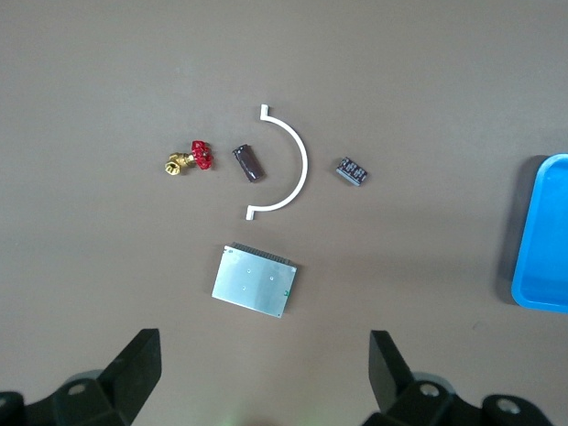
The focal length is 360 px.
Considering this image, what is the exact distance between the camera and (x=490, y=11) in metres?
0.564

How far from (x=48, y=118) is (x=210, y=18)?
34.7 centimetres

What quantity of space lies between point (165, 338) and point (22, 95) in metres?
0.522

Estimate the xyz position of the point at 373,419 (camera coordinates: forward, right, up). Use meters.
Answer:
(0.086, 0.022, -0.051)

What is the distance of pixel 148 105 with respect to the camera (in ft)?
2.068

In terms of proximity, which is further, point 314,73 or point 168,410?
point 168,410

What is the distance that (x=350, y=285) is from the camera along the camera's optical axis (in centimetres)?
65.0

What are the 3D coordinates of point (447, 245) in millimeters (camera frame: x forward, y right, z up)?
(625, 290, -57)

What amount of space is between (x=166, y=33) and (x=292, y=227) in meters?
0.401

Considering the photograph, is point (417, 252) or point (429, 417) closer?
point (429, 417)

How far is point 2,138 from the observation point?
66.0 centimetres

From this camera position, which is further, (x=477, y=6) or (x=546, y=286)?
(x=546, y=286)

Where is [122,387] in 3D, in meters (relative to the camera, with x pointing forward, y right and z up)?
(0.118, -0.054, -0.058)

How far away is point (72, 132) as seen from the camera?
2.127 feet

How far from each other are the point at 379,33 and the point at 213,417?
0.782 m

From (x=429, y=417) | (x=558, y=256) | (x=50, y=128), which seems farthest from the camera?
(x=50, y=128)

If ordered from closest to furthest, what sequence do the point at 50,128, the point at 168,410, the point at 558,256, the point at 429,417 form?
the point at 429,417, the point at 558,256, the point at 50,128, the point at 168,410

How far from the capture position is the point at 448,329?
64.7 cm

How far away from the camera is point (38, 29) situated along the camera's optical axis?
24.63 inches

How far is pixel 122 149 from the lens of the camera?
646mm

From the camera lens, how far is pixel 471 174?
60.4 cm

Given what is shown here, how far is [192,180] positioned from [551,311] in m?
0.688

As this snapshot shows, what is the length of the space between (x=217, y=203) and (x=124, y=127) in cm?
21.6
